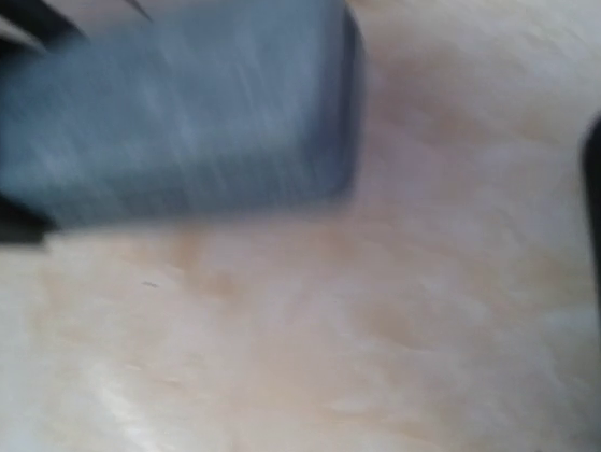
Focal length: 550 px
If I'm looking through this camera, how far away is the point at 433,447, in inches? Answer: 8.2 inches.
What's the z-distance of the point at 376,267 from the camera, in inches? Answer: 9.7 inches.
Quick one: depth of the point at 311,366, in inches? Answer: 9.3 inches.
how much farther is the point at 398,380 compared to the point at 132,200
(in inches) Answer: 3.0 inches.
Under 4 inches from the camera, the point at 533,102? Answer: No.
